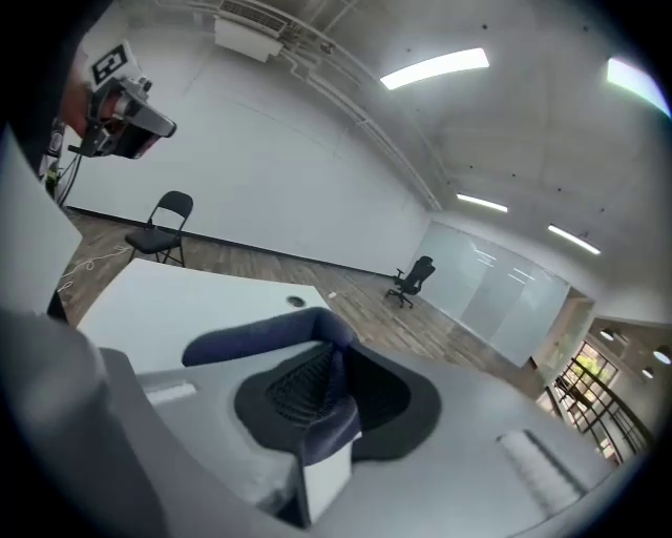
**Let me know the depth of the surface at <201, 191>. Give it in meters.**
1.69

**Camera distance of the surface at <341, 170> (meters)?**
2.58

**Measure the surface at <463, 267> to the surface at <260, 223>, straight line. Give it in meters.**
4.57

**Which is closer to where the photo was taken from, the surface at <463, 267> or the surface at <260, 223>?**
surface at <260, 223>

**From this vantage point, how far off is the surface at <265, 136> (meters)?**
1.78

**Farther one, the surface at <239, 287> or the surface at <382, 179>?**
surface at <382, 179>

